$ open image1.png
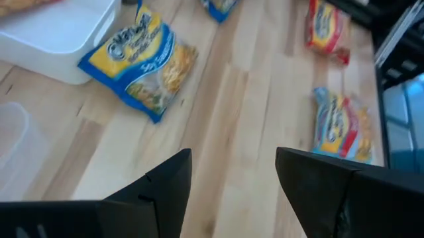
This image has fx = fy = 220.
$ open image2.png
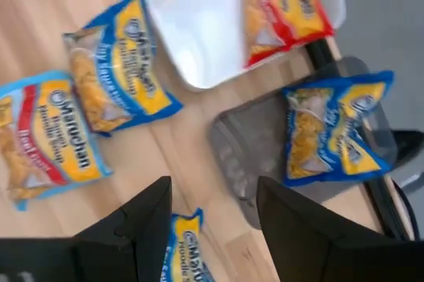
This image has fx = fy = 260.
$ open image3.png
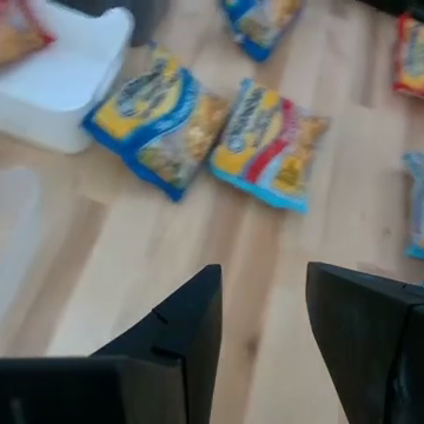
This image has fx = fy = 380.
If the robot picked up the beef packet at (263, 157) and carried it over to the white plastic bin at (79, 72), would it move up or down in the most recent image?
Up
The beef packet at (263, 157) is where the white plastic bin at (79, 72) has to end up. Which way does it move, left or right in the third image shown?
Right
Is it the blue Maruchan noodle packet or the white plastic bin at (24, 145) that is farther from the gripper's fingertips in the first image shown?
The white plastic bin
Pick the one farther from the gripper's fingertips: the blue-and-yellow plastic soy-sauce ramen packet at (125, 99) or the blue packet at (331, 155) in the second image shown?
The blue packet
